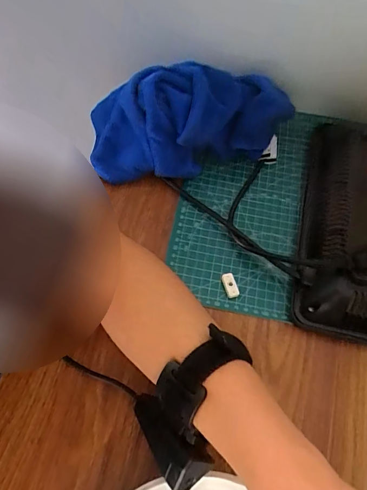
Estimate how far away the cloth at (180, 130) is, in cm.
42.4
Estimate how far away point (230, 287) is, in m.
0.378
